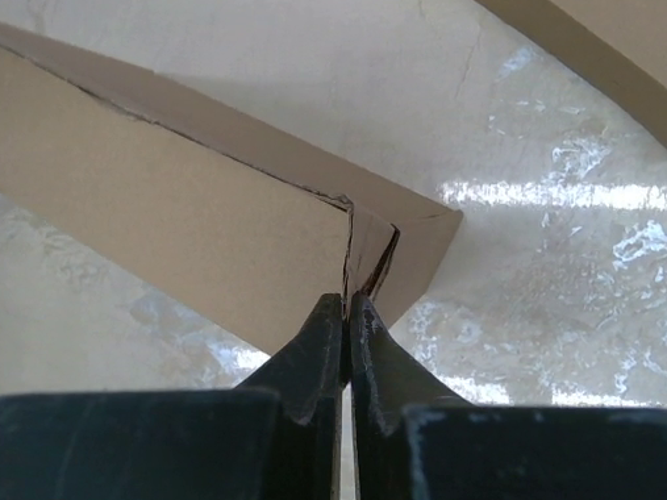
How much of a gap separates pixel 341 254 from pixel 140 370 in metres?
0.320

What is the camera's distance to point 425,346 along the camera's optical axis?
351mm

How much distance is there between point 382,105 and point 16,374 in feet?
1.318

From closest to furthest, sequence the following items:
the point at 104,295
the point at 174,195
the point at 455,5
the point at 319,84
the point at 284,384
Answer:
the point at 284,384, the point at 174,195, the point at 455,5, the point at 319,84, the point at 104,295

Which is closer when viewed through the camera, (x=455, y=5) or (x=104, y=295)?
(x=455, y=5)

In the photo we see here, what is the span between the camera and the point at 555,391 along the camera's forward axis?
324 mm

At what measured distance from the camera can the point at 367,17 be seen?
353mm

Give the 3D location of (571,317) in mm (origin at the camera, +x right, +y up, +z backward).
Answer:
(149, -42, -319)

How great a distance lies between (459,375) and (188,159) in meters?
0.236

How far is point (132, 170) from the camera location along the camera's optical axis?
0.201m

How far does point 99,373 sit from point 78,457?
45.8cm

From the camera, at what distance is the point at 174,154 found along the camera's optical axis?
19.4 cm

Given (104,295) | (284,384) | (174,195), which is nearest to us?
(284,384)

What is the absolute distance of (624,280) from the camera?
1.010 feet

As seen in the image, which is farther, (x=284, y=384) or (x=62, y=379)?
(x=62, y=379)

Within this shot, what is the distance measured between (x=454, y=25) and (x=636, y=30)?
11.9cm

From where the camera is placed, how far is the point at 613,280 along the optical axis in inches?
12.20

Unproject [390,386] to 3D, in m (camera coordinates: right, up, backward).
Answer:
(0.009, -0.021, -0.082)

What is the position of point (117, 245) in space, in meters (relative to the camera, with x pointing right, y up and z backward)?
(-0.085, 0.002, -0.206)

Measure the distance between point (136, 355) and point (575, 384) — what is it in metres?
0.332

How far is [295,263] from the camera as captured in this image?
176mm

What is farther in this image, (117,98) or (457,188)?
(457,188)

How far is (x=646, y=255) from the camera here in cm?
30.3
